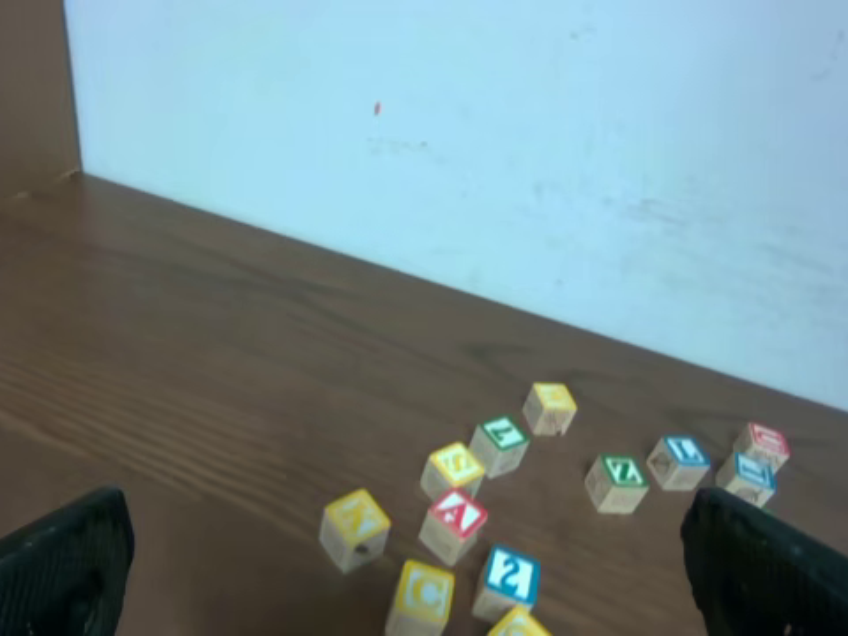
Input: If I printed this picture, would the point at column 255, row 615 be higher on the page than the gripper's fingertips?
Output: no
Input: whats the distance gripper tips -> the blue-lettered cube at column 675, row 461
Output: 16.3 in
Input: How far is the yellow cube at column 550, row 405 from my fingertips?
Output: 15.3 in
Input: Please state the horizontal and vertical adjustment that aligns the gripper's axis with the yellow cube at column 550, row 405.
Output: 4.6 in to the right, 7.6 in down
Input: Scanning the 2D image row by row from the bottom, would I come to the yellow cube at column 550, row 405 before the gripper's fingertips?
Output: no
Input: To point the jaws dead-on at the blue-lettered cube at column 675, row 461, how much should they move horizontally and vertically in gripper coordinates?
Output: 8.3 in to the right, 8.7 in down
